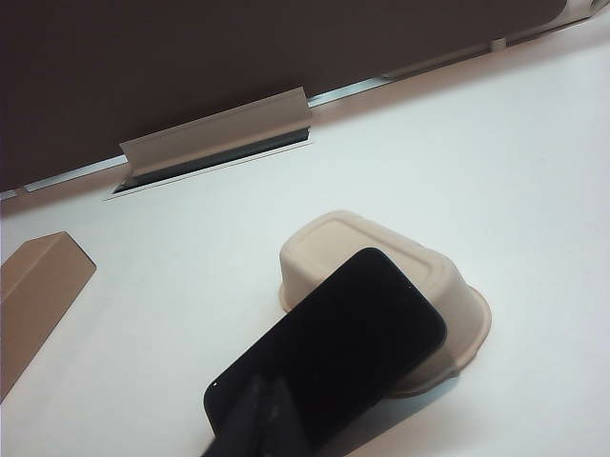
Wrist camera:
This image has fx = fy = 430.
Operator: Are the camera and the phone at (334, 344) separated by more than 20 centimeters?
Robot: Yes.
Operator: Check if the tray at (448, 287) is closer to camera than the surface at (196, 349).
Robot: Yes.
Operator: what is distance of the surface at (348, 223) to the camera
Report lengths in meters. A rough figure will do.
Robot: 0.38 meters.
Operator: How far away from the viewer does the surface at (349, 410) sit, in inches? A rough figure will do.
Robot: Roughly 10 inches from the viewpoint.
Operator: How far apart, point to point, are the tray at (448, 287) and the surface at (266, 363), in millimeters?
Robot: roughly 133 millimeters
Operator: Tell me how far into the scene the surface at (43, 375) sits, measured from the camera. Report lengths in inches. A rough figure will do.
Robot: Approximately 17 inches.
